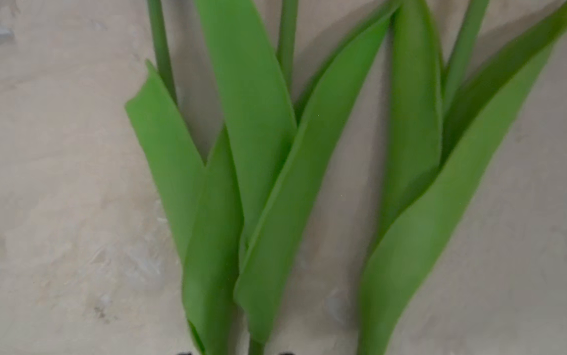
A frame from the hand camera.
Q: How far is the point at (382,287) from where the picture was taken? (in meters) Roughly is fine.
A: 0.11 meters
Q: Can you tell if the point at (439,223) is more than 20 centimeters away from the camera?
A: No
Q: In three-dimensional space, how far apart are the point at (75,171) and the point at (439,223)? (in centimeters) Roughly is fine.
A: 12 centimeters
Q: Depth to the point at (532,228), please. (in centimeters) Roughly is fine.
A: 12 centimeters
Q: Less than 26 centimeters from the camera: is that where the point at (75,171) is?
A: Yes
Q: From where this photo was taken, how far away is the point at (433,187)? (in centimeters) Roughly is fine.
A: 10 centimeters
